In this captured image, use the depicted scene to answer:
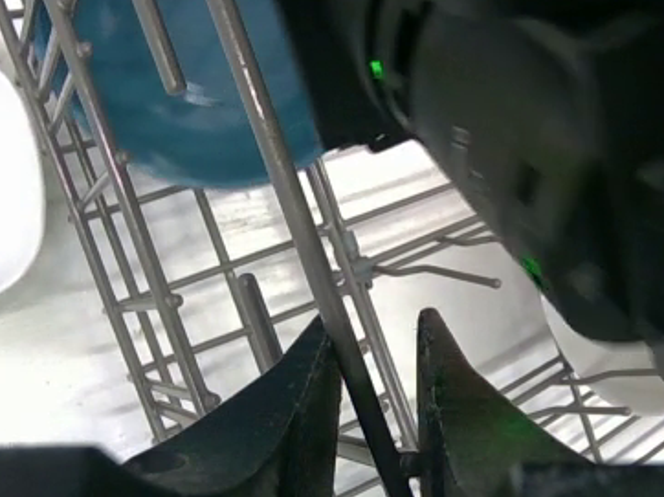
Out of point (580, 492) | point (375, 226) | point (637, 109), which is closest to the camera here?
point (580, 492)

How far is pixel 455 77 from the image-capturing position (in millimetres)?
110

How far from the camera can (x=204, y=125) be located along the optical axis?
11.18 inches

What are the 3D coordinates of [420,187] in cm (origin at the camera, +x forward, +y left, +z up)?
(40.8, -5.2, 3.5)

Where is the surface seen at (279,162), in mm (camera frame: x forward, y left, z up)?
(131, 9, 16)

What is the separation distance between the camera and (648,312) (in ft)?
0.321

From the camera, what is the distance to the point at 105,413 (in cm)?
33.5

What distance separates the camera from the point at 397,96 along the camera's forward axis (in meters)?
0.136

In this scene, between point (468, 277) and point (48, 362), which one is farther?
point (468, 277)

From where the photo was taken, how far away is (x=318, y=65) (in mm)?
179

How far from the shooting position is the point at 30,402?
324mm

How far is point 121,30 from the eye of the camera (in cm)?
27.6

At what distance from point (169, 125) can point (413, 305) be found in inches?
6.95

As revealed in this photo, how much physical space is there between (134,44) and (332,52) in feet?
0.423

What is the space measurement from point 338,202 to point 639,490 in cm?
35.3

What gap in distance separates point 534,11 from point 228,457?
0.060 meters

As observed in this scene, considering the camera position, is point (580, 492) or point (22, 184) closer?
point (580, 492)

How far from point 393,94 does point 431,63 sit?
0.021 metres

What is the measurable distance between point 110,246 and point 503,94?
0.892 ft

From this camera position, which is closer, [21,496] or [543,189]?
[21,496]

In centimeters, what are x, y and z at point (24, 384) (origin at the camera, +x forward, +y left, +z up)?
(32.4, 13.1, -5.8)

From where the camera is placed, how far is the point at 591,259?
94 mm

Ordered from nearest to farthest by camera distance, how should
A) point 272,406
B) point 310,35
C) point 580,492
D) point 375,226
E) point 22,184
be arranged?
point 580,492
point 272,406
point 310,35
point 22,184
point 375,226
